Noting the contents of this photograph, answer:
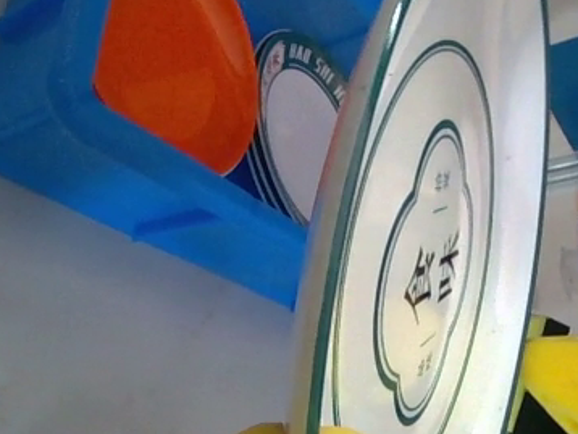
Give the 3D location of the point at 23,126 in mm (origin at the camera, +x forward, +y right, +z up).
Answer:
(244, -102, 35)

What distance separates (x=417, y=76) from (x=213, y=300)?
29.7 cm

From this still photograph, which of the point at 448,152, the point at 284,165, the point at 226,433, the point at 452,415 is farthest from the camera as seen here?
the point at 284,165

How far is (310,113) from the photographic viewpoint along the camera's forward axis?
50.5 centimetres

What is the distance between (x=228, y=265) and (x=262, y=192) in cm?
6.3

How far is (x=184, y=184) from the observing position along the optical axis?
0.262 metres

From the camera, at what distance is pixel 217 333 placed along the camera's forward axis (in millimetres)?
399

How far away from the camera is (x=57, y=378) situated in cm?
30.1

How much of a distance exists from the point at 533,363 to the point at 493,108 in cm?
10.2

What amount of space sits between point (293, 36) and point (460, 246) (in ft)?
1.126

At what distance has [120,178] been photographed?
280 mm

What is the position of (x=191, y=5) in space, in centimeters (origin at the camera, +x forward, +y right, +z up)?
(38.2, -5.9, 12.7)

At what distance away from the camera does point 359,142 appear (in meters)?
0.080

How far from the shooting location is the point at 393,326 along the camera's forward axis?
13.8 cm

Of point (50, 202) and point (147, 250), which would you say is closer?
point (50, 202)

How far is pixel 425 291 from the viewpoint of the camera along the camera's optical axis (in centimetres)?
15.5

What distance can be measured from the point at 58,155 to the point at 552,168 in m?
0.812

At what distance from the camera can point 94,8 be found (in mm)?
235

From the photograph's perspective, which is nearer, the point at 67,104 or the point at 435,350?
the point at 435,350

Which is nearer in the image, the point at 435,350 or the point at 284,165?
the point at 435,350

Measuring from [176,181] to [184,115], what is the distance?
0.112 meters

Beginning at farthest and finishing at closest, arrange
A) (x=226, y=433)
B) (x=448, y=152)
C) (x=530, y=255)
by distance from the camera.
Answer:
(x=226, y=433)
(x=530, y=255)
(x=448, y=152)

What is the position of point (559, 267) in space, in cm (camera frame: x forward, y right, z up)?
(88.6, 38.0, -7.0)
